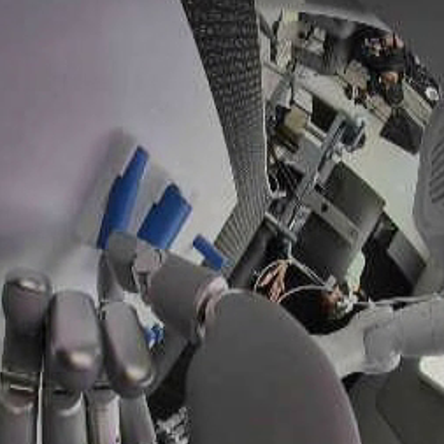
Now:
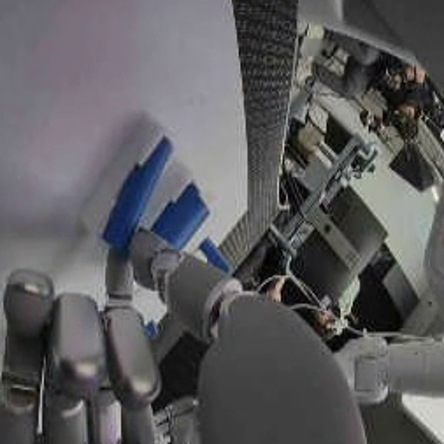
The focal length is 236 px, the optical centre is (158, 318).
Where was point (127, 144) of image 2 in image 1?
[106, 159]
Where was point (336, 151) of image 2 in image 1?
[324, 130]
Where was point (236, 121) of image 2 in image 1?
[208, 119]
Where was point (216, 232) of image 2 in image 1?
[208, 228]
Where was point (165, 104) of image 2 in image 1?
[136, 117]
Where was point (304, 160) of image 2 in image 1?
[293, 144]
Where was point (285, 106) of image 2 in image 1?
[258, 95]
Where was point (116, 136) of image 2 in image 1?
[96, 153]
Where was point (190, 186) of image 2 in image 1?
[170, 187]
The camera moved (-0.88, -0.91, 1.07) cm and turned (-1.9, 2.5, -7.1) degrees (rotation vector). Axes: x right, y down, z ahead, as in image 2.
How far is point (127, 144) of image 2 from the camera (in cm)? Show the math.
In image 1: (106, 159)
Lens distortion: too large to triangulate
Estimated depth: about 9.8 cm
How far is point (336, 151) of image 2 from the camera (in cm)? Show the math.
In image 1: (324, 130)
Lens distortion: too large to triangulate
Estimated depth: about 103.6 cm
